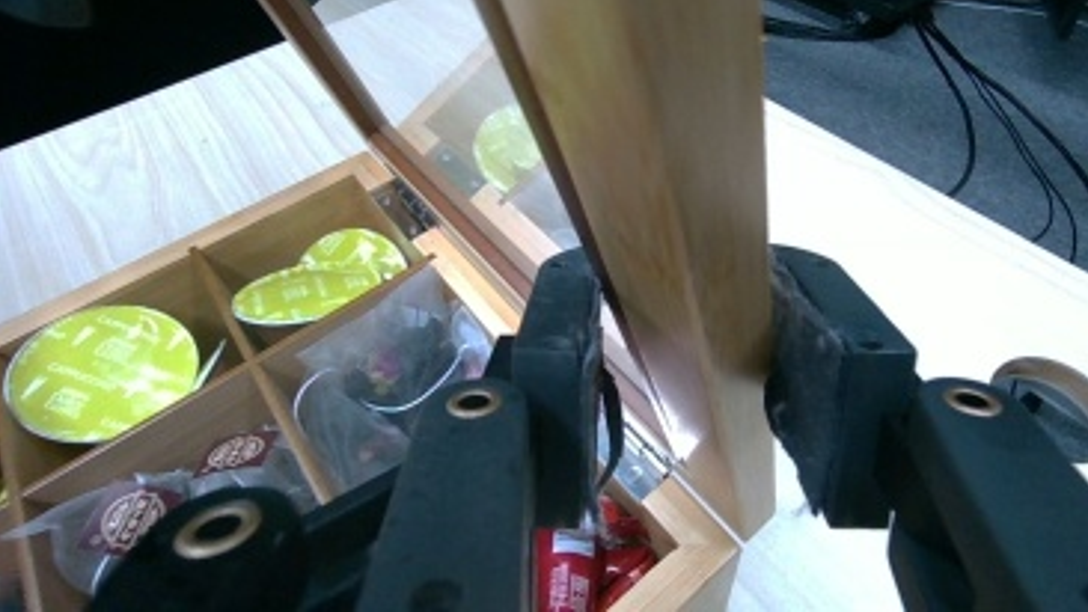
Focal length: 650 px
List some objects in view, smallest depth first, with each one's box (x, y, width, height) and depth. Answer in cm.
clear plastic packet: [3, 469, 187, 125], 18.2 cm
red snack packet: [600, 496, 48, 51], 18.3 cm
red snack packet: [598, 547, 59, 65], 19.5 cm
clear plastic packet: [187, 425, 128, 89], 19.7 cm
clear plastic packet: [294, 267, 196, 223], 21.7 cm
green round packet: [3, 306, 196, 137], 22.4 cm
green round packet: [232, 264, 149, 63], 24.4 cm
green round packet: [300, 229, 107, 50], 28.1 cm

